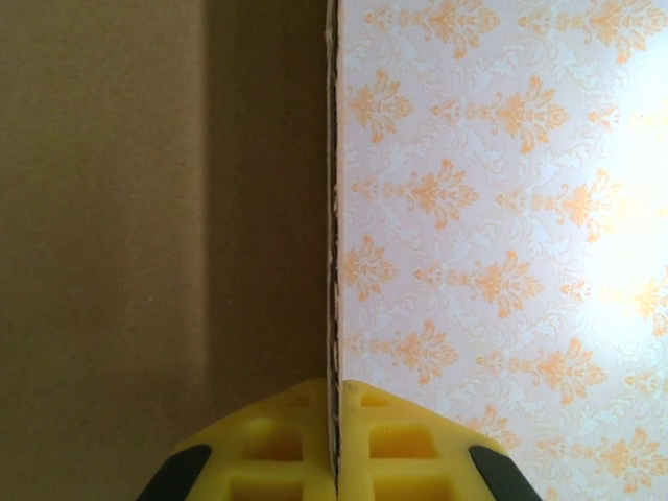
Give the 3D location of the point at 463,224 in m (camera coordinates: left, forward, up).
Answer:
(-0.108, 0.352, 0.019)

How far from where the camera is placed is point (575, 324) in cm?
34.7

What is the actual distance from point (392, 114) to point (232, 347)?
11.54 inches

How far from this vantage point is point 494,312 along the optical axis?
357 mm

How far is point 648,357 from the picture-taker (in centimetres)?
34.1

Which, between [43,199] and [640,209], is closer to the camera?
[43,199]

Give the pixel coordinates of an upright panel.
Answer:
(158, 209)

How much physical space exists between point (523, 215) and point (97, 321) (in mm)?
328

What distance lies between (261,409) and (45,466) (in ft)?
0.237

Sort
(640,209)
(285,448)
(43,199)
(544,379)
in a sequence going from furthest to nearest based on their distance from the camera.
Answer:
(544,379) → (640,209) → (43,199) → (285,448)

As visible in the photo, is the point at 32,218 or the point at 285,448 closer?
the point at 285,448

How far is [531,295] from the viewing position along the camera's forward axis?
0.350 m

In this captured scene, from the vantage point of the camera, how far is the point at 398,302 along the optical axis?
370 millimetres

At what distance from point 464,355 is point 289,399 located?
318 mm

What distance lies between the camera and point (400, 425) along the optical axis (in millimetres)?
74

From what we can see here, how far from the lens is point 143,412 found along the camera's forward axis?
103 mm

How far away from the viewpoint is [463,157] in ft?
1.131

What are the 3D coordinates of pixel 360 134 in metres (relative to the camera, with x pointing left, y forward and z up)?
(-0.020, 0.356, 0.099)
